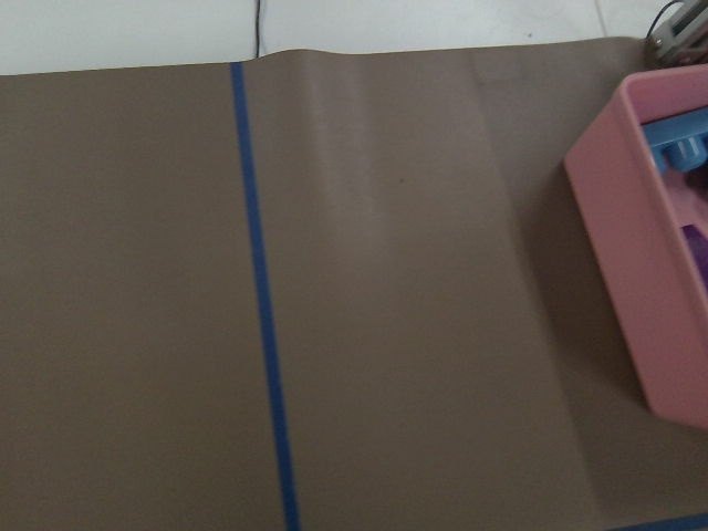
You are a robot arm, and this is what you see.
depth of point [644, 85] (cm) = 34.4
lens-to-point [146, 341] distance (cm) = 37.1
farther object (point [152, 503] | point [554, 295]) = point [554, 295]
